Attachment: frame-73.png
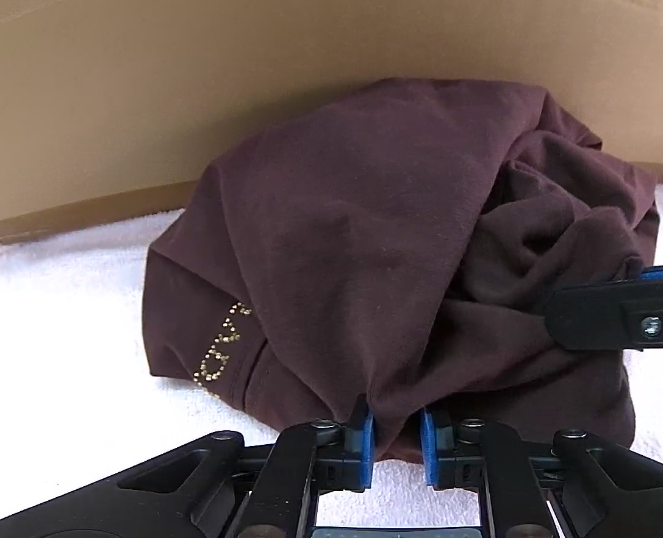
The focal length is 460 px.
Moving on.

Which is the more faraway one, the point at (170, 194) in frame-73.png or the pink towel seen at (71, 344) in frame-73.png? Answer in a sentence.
Comparing the point at (170, 194) in frame-73.png with the pink towel seen at (71, 344) in frame-73.png, the object at greater depth is the point at (170, 194) in frame-73.png.

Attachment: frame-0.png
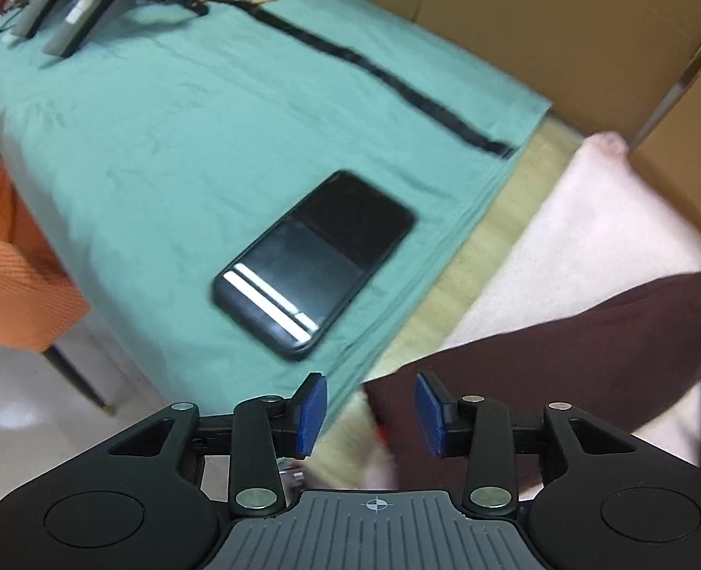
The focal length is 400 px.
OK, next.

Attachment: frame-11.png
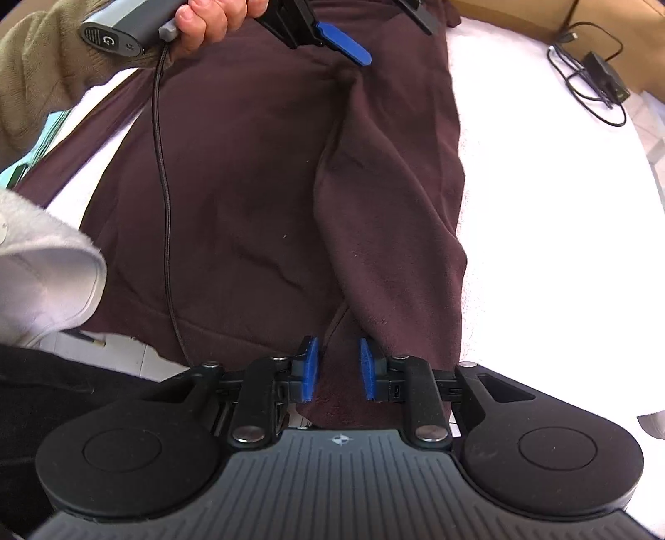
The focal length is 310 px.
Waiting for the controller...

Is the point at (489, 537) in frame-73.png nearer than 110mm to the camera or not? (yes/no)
Yes

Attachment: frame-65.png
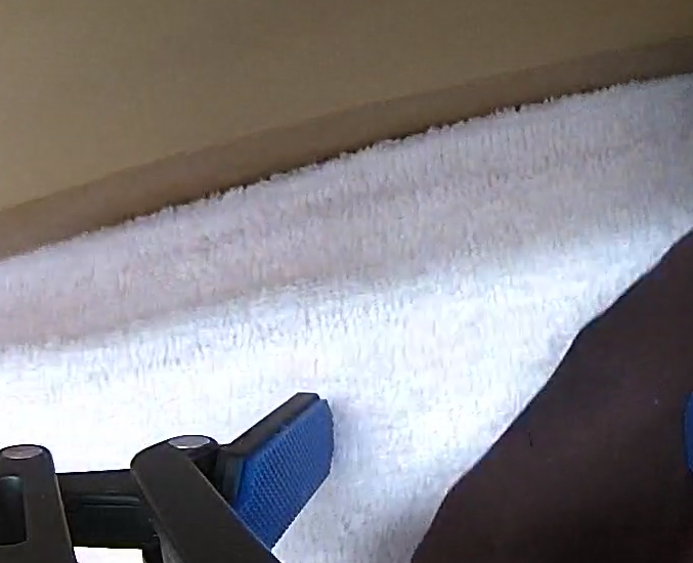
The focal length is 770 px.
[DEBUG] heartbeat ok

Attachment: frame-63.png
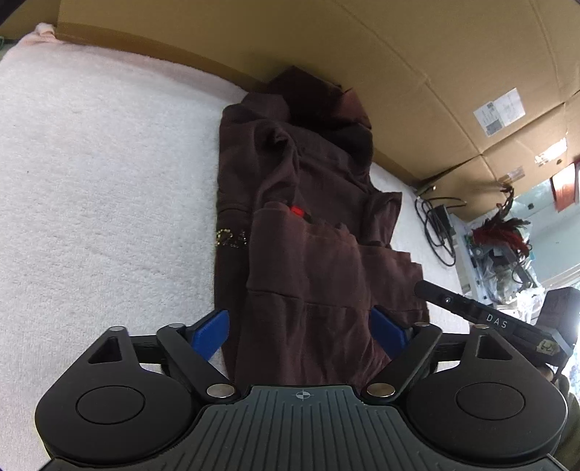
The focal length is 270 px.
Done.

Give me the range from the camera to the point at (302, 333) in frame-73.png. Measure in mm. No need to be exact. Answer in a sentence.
The z-distance from the camera to the point at (302, 333) in frame-73.png is 164mm.

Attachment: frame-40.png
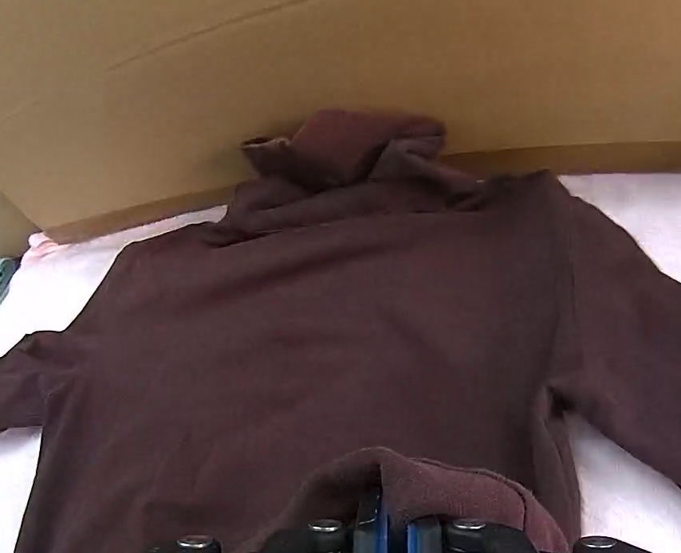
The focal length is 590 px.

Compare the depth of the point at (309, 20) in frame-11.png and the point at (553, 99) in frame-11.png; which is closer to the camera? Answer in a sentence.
Of the point at (309, 20) in frame-11.png and the point at (553, 99) in frame-11.png, the camera is closer to the point at (309, 20) in frame-11.png.

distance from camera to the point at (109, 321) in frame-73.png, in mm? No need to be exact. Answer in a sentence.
Judging by eye, the point at (109, 321) in frame-73.png is 250mm from the camera.

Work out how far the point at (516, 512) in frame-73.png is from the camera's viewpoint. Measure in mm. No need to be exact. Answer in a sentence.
The distance from the camera to the point at (516, 512) in frame-73.png comes out to 61mm.

